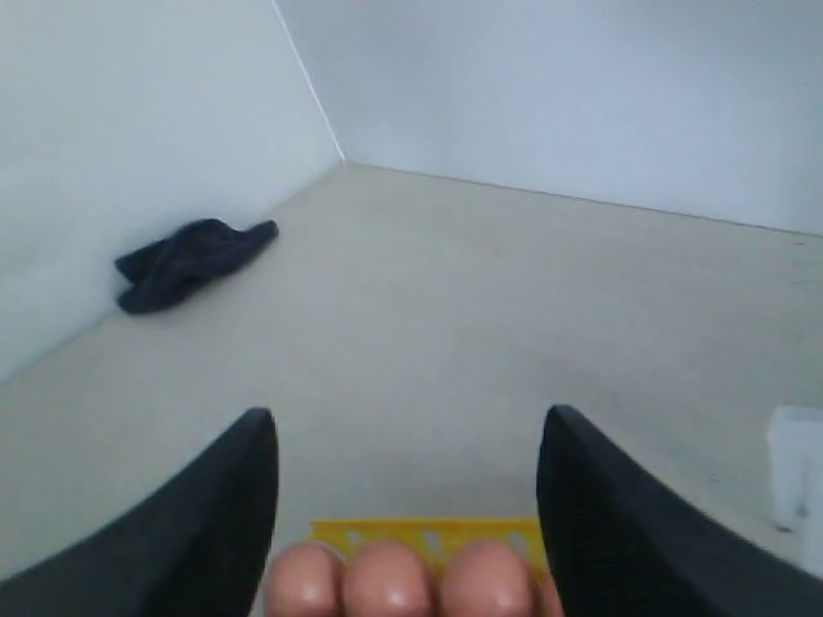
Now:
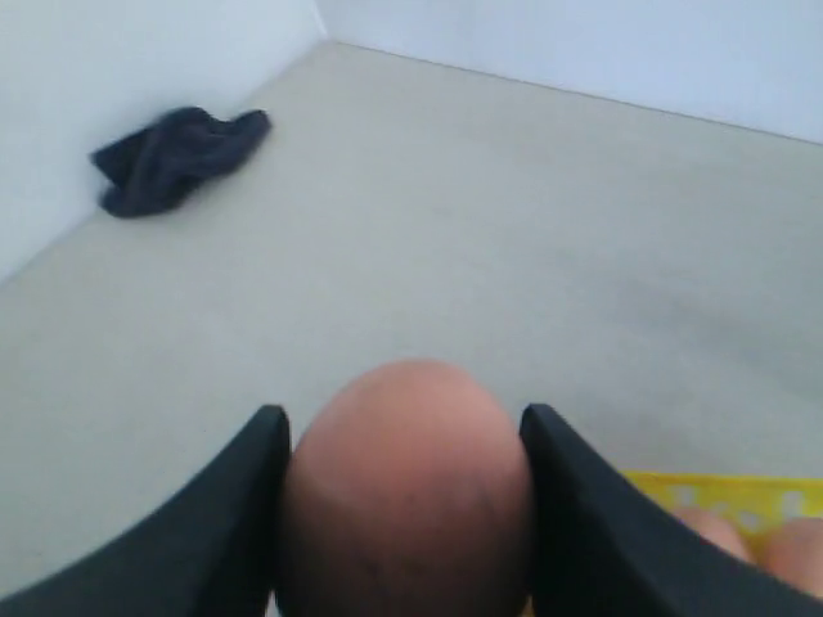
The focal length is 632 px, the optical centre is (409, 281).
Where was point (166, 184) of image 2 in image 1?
[174, 283]
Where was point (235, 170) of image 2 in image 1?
[238, 271]
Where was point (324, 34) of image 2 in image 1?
[341, 156]
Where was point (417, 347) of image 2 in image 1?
[348, 427]
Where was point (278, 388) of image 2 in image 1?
hidden
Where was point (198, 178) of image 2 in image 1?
[205, 278]
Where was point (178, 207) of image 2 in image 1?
[182, 304]
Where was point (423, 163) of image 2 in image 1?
[396, 262]
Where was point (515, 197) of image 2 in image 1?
[468, 289]
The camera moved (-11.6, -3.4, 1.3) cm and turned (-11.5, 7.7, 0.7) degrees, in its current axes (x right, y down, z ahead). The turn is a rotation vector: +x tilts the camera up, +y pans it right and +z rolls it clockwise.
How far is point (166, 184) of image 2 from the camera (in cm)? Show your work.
Same point in image 1: (174, 283)
Lens distortion: small
Without the rotation = (174, 283) rotated by (11.5, -7.7, -0.7) degrees = (65, 154)
Parallax in x = 65 - 166 = -101 px
Pixels from centre = 65 - 409 = -344 px
Depth = (focal length * move right - pixels from centre * move ahead) / parallax = (632 * (-11.6) - (-344) * 1.3) / (-101) = (-7331.2 - (-447.2)) / (-101) = -6884 / (-101) = 68.2 cm
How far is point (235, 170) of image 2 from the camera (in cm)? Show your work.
Same point in image 1: (238, 271)
Lens distortion: small
Without the rotation = (238, 271) rotated by (11.5, -7.7, -0.7) degrees = (136, 141)
Parallax in x = 136 - 235 = -99 px
Pixels from centre = 136 - 409 = -273 px
Depth = (focal length * move right - pixels from centre * move ahead) / parallax = (632 * (-11.6) - (-273) * 1.3) / (-99) = (-7331.2 - (-354.9)) / (-99) = -6976.3 / (-99) = 70.5 cm
